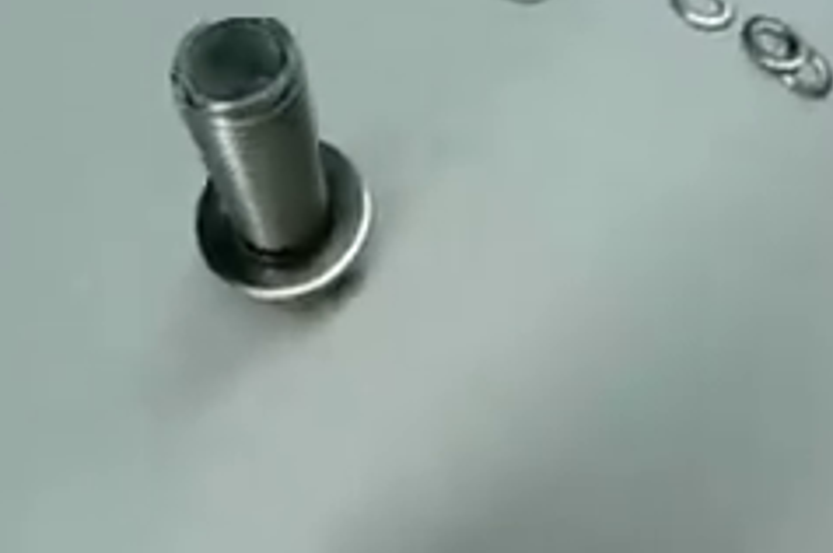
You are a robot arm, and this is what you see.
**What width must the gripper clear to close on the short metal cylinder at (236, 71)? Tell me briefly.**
Best guess: 1.9 cm.

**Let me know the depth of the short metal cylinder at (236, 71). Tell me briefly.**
About 10.2 cm.

